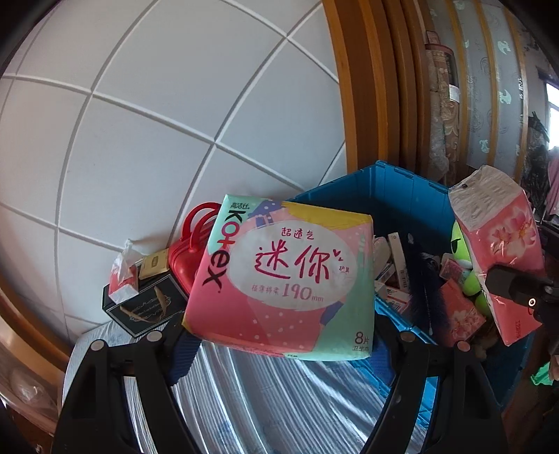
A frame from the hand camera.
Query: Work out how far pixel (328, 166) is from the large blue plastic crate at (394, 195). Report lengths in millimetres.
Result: 301 millimetres
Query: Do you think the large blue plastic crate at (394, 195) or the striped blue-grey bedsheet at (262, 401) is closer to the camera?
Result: the striped blue-grey bedsheet
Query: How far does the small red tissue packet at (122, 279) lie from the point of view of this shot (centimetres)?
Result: 47.0 centimetres
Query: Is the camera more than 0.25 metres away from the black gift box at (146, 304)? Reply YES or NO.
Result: YES
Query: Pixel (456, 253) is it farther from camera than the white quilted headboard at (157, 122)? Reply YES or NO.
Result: NO
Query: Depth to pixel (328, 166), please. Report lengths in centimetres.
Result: 78.2 centimetres
